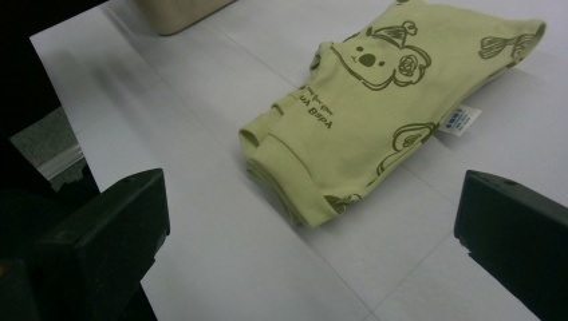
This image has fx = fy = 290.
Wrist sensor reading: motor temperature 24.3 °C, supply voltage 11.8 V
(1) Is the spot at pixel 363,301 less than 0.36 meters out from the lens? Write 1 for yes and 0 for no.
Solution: 1
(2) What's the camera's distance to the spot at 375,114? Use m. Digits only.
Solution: 0.219
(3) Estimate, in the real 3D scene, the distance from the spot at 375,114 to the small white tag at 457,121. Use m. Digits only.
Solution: 0.061
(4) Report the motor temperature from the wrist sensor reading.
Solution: 24.3 °C
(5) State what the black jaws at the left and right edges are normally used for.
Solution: Gripping and holding objects
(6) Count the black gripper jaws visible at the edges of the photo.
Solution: There are two black gripper jaws.
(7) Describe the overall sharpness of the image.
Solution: Slightly soft and grainy
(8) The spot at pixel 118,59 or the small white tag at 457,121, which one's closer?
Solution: small white tag at 457,121
